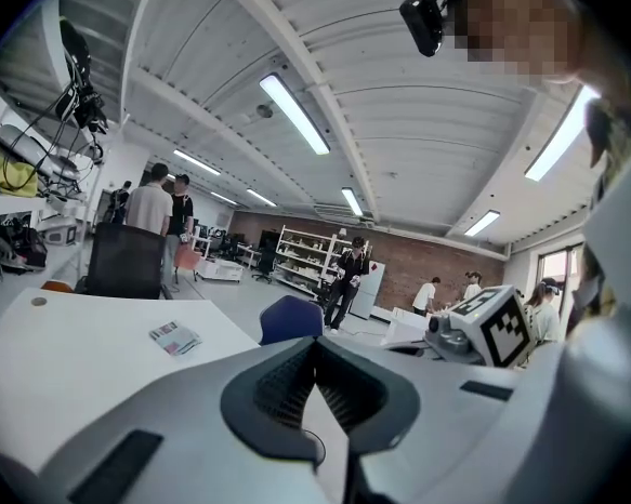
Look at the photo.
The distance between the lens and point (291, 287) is 5.14 m.
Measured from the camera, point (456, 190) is 2.23 m away.
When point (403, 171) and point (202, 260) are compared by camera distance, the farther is point (202, 260).
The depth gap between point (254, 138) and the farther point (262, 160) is 0.54 m.
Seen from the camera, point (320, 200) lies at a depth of 4.83 m.
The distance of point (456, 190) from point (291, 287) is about 4.83 m.
